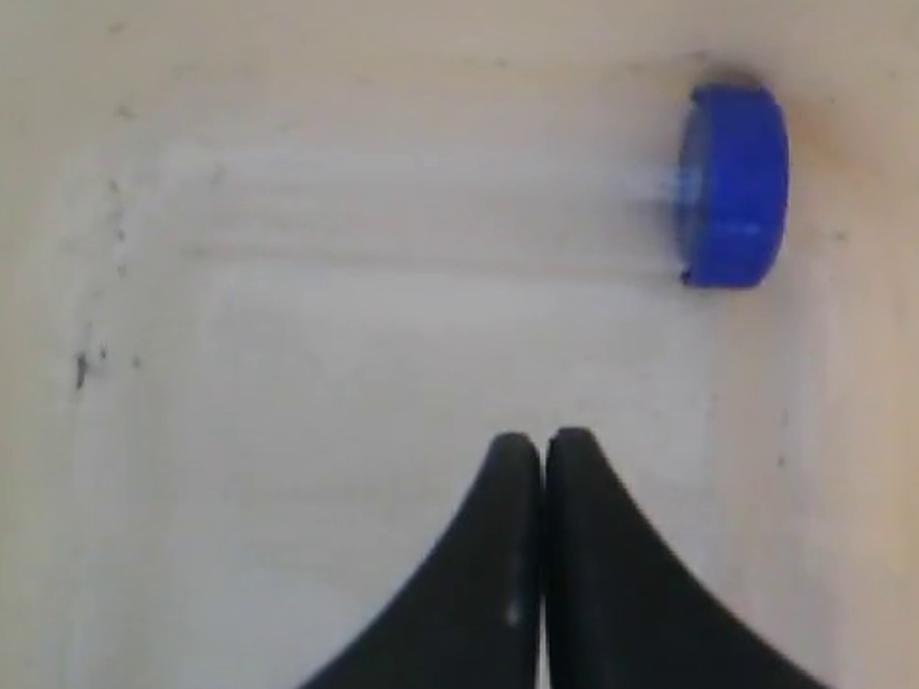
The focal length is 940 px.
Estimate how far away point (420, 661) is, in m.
0.071
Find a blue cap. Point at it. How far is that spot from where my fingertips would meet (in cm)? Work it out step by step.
Where the fingertips would meet: pixel (537, 500), depth ≈ 12.0 cm
Blue cap: pixel (730, 207), depth ≈ 16.0 cm
Forward = object depth - fingertip depth = 16.0 - 12.0 = 4.0 cm
Right of the fingertips ≈ 3.3 cm
Down from the fingertips ≈ -3.9 cm
Straight-line distance = √(forward² + right² + down²) = √(4.0² + 3.3² + (-3.9)²) = 6.5 cm
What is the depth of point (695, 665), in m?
0.070
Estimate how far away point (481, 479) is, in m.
0.104
